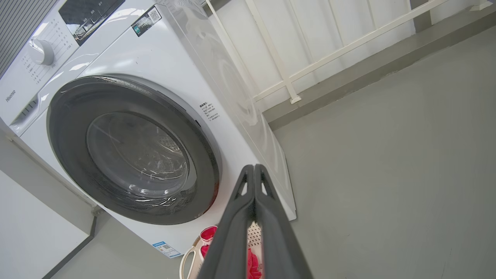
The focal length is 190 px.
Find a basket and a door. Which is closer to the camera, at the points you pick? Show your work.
Basket: pixel (188, 259), depth ≈ 59.4 cm
Door: pixel (69, 128), depth ≈ 47.4 cm
Comparison: 47.4 < 59.4
Closer: door
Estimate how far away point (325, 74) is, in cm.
129.6
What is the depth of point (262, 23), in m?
1.050
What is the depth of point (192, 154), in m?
0.474
